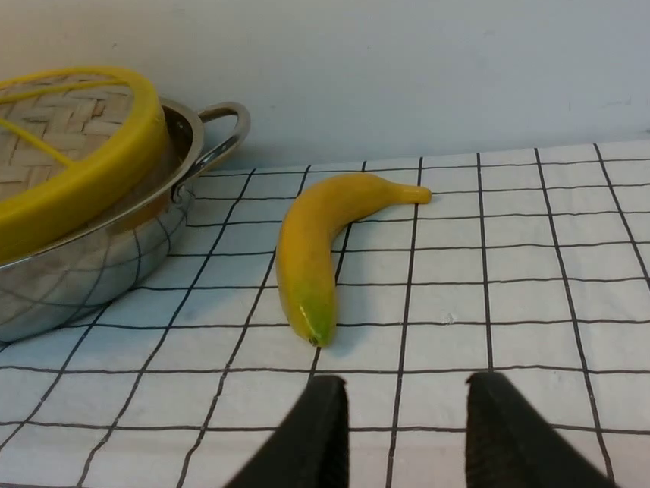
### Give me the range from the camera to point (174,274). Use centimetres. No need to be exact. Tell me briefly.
Maybe 49 cm.

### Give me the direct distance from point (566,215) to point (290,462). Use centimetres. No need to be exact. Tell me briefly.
Close to 43 cm.

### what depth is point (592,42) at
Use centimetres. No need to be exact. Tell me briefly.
It's roughly 51 cm from the lens.

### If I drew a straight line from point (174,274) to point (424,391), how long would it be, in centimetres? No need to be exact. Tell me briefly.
21 cm

